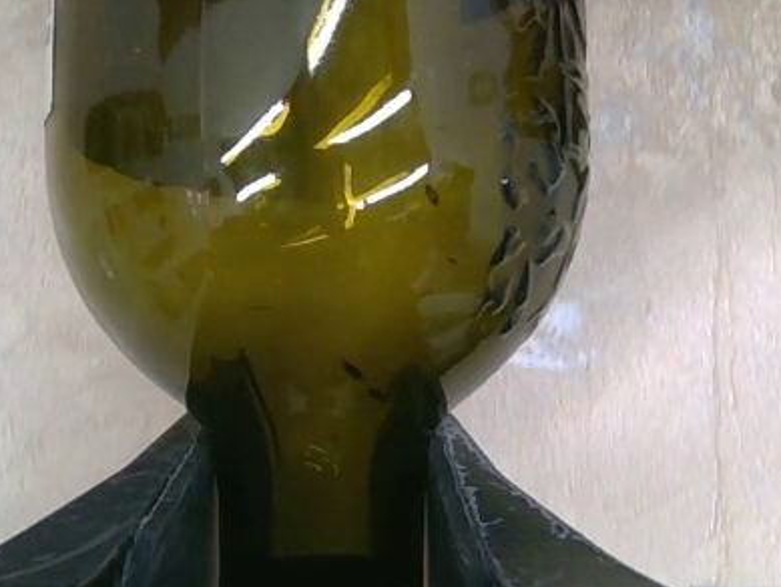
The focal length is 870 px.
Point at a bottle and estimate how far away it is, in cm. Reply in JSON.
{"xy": [316, 119], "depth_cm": 9.3}
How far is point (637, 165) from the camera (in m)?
0.232
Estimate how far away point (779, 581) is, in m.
0.225
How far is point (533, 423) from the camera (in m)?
0.215
